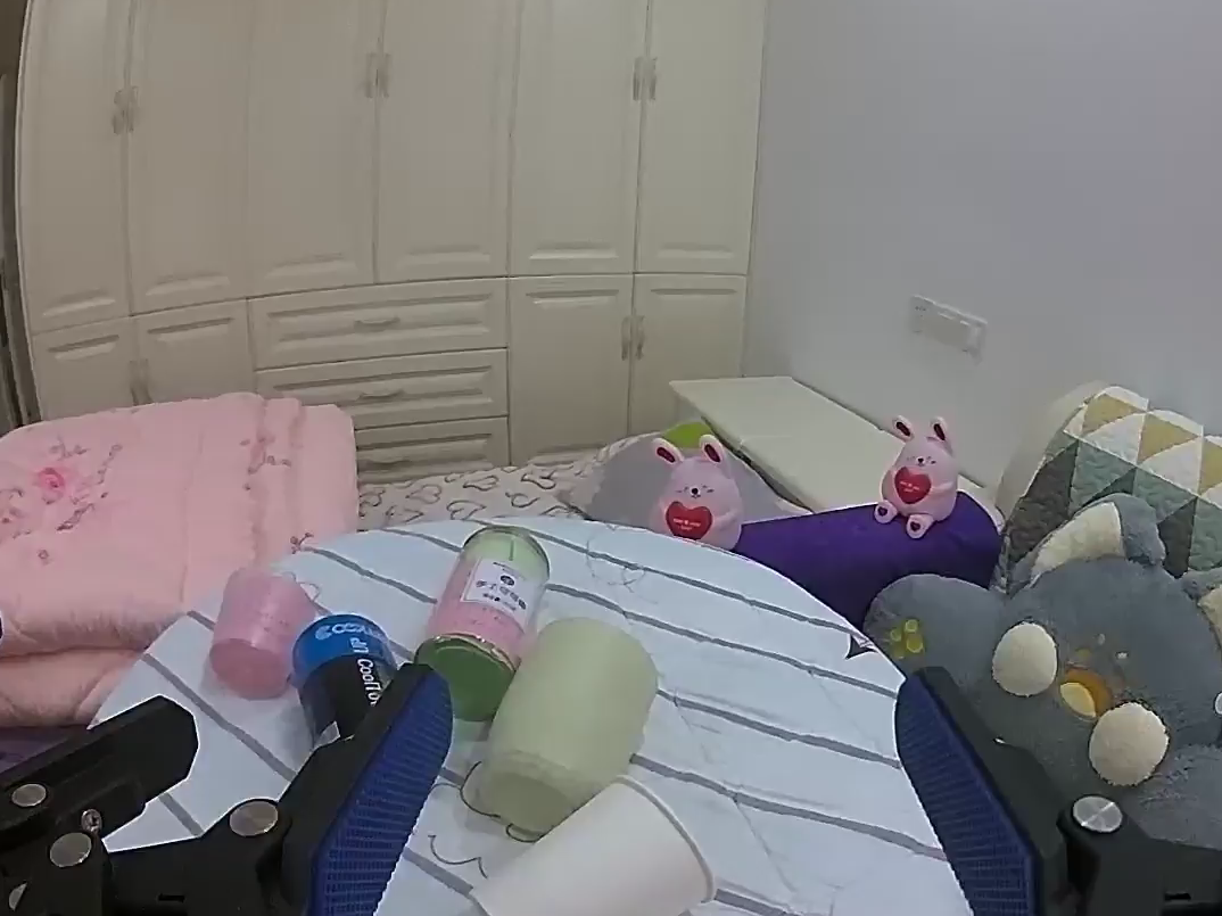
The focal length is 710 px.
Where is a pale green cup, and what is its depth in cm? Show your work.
Pixel: (578, 698)
Edge pixels: (504, 696), (630, 760)
Apparent size = √((630 − 504)² + (760 − 696)²) = 141 px
Real size ≈ 7.3 cm
Distance from the camera = focal length × real size / apparent size = 710 × 7.3 / 141 = 36.8 cm
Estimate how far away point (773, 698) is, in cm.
44.2
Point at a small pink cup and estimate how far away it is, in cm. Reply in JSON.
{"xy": [269, 610], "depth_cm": 40.1}
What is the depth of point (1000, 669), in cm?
79.1
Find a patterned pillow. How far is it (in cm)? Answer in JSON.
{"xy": [1109, 456], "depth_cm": 88.4}
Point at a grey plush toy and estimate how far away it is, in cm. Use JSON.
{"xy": [1109, 667], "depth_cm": 68.1}
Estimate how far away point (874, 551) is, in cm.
94.2
